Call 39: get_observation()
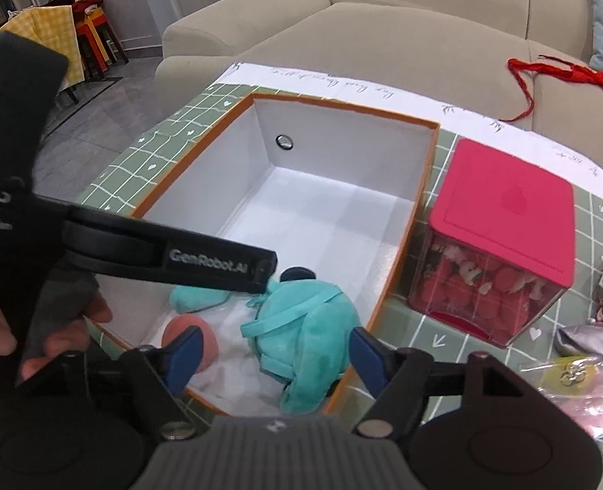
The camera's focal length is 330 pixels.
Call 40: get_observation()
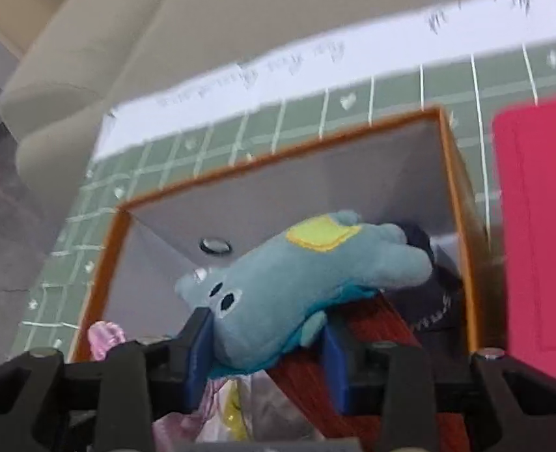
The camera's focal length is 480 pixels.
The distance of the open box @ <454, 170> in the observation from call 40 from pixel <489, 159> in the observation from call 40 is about one hundred fifty-one millimetres.
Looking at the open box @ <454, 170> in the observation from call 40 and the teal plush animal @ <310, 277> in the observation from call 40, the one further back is the open box.
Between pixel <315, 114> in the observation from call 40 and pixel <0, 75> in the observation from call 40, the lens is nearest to pixel <315, 114> in the observation from call 40.
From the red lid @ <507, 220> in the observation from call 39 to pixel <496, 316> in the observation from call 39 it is eighty-eight millimetres.
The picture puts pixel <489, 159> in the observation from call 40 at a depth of three hundred twenty-four millimetres.
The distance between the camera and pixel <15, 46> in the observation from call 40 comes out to two thousand two hundred twenty millimetres.
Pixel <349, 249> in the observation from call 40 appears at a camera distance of one hundred thirty-three millimetres.
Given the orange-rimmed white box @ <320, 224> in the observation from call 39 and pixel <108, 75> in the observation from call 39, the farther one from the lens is pixel <108, 75> in the observation from call 39.
